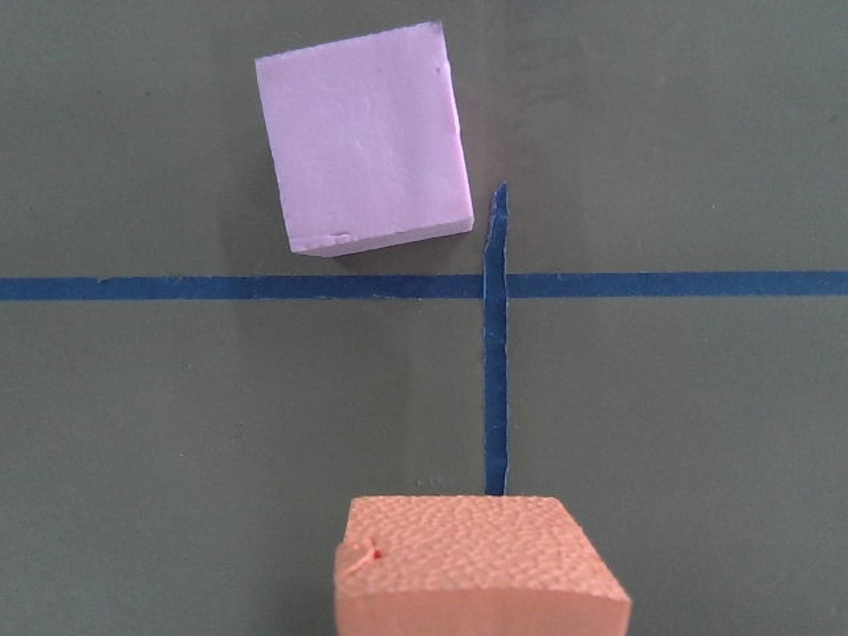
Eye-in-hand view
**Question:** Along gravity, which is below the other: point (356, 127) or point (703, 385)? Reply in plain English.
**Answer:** Of point (356, 127) and point (703, 385), point (703, 385) is lower.

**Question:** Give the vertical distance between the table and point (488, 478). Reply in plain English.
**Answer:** Measured up from the table, point (488, 478) is at 0.0 centimetres.

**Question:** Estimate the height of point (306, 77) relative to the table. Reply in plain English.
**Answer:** Point (306, 77) is 5.9 centimetres above the table.

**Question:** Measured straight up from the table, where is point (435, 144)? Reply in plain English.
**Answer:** Point (435, 144) is 6.0 centimetres above the table.

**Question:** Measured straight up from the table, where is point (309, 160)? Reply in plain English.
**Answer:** Measured up from the table, point (309, 160) is at 5.9 centimetres.

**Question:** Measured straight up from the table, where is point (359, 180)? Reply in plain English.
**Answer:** Relative to the table, the height of point (359, 180) is 5.9 centimetres.

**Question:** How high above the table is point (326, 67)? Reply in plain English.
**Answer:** Point (326, 67) is 5.9 centimetres above the table.

